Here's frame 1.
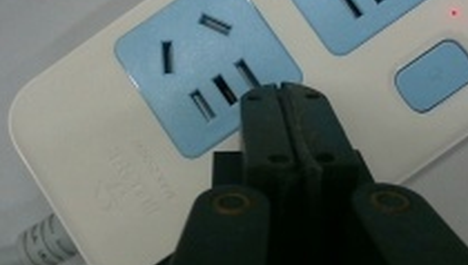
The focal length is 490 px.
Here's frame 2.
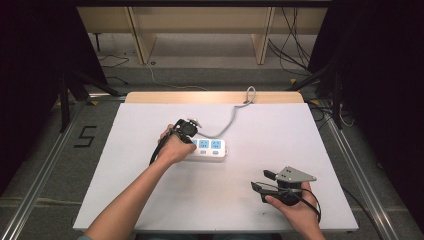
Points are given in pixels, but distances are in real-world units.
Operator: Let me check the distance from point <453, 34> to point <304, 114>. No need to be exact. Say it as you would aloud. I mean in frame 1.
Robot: five centimetres
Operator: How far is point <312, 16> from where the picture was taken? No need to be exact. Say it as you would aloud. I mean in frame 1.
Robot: eleven centimetres
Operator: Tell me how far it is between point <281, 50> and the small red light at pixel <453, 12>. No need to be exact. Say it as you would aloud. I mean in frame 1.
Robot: four centimetres
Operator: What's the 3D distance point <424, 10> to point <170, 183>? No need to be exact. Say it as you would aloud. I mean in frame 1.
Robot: seven centimetres
